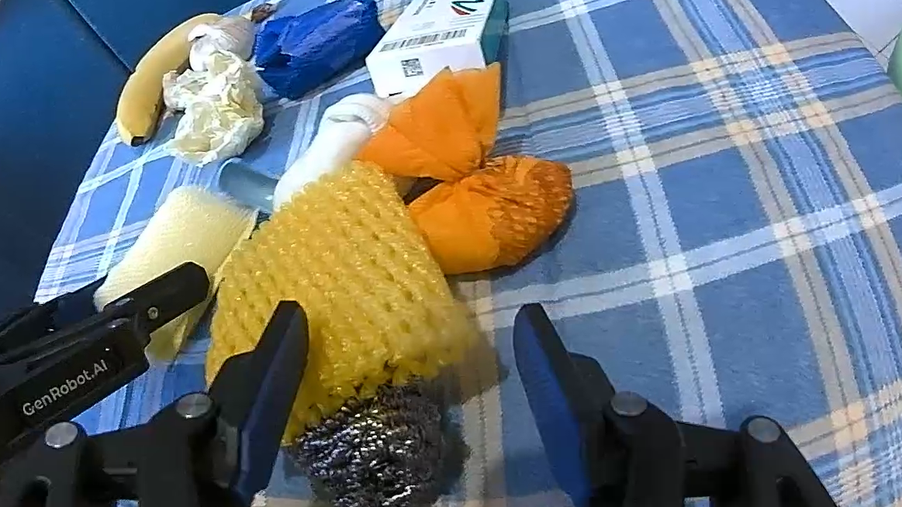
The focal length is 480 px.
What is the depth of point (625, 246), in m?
0.149
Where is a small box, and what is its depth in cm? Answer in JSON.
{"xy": [448, 29], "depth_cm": 19.5}
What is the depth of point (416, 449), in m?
0.109
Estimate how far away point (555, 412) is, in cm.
8.3
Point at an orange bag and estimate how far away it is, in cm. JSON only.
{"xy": [487, 218], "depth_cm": 15.3}
